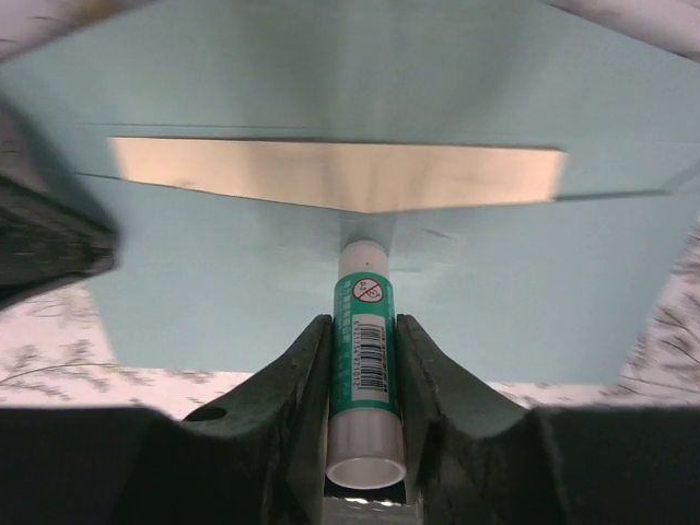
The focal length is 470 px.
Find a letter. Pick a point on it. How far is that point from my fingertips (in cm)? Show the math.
Where the fingertips would meet: pixel (365, 326), depth ≈ 14.9 cm
Letter: pixel (337, 176), depth ≈ 15.2 cm
Ahead = object depth − fingertip depth = 15.2 − 14.9 = 0.3 cm
Right of the fingertips ≈ -0.9 cm
Down from the fingertips ≈ -4.8 cm
Straight-line distance = √(ahead² + right² + down²) = √(0.3² + (-0.9)² + (-4.8)²) = 4.9 cm
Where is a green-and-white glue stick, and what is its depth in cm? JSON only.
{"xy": [363, 340], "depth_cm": 13.1}
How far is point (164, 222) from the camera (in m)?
0.166
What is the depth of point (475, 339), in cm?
19.3
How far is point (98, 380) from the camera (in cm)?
21.9
